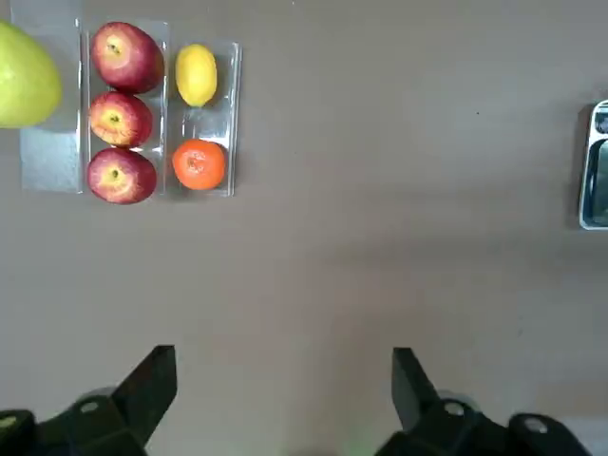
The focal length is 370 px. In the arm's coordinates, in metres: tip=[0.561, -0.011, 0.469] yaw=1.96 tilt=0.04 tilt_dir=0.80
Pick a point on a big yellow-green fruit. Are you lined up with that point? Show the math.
Big yellow-green fruit: at (28, 80)
Spot straight below the gripper: (300, 217)
Offset right in the picture ~ -0.285 m
Offset up in the picture ~ 0.173 m
Picture right, in the arm's axes = (cos(yaw), sin(yaw)) = (cos(1.96), sin(1.96)) = (-0.379, 0.925)
Picture up, in the arm's axes = (-sin(yaw), cos(yaw)) = (-0.925, -0.379)
Move = offset right * picture right + offset up * picture up = -0.285 * (-0.379, 0.925) + 0.173 * (-0.925, -0.379) = (-0.052, -0.329) m
New position = tip + move = (0.561, -0.011) + (-0.052, -0.329) = (0.509, -0.340) m
Distance to move = sqrt((-0.052)**2 + (-0.329)**2) = 0.333 m
Lined up (within 0.02 m)? 0.333 >= 0.02, so no
